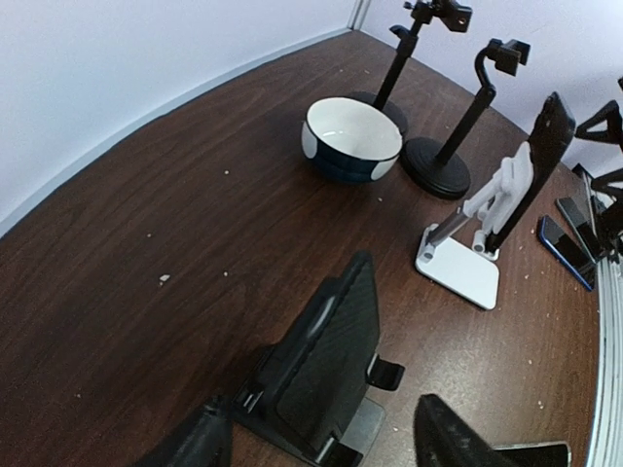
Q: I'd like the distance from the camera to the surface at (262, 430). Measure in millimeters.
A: 213 millimeters
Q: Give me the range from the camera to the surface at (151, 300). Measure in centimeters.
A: 25.0 centimeters
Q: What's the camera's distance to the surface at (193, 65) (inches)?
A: 15.7 inches
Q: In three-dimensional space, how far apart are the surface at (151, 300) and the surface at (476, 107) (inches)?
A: 16.1 inches
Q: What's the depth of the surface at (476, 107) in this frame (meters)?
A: 0.347 meters
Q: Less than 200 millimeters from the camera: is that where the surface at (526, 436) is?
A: no
